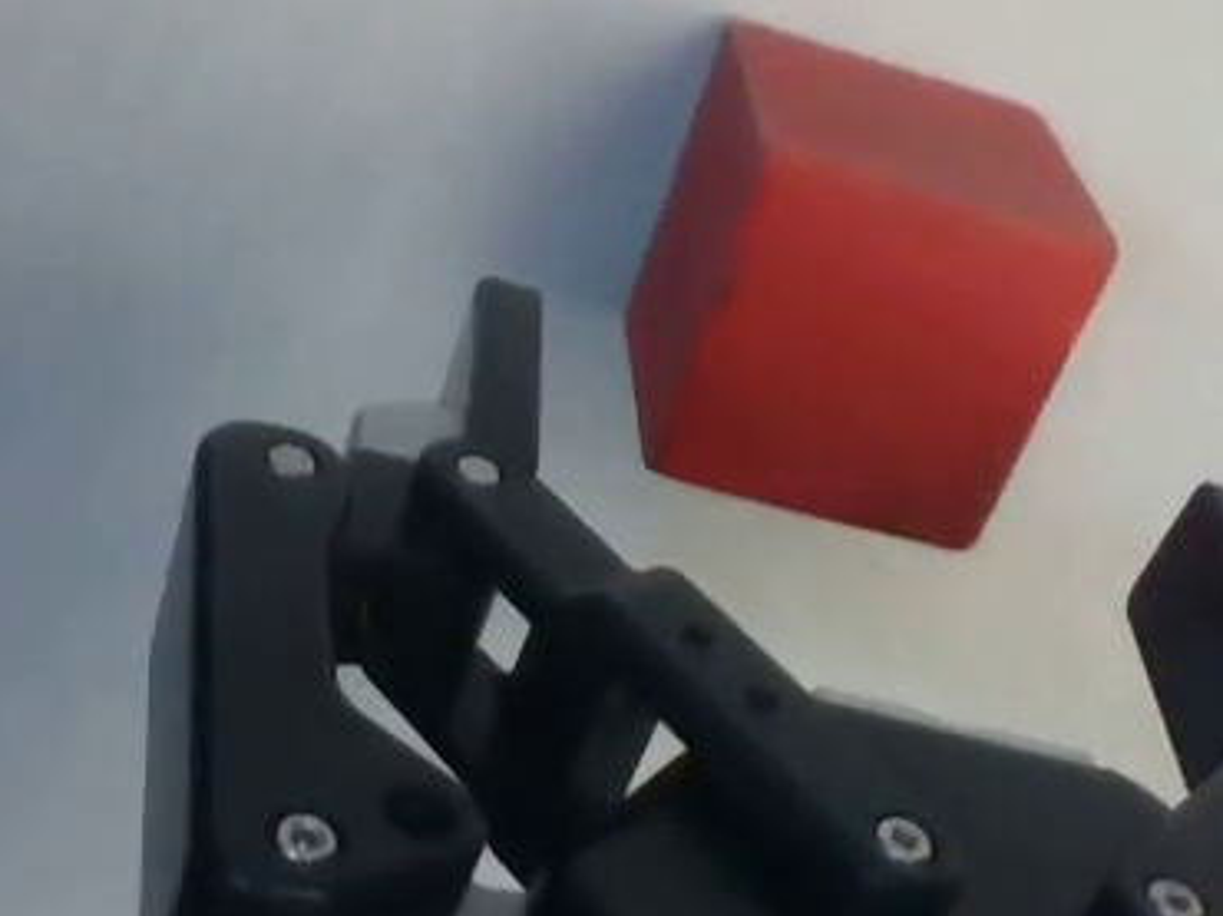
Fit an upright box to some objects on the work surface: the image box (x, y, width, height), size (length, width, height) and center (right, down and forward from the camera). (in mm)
red cube: [625, 23, 492, 523], [49, 47, 55], [32, -26, 289] mm

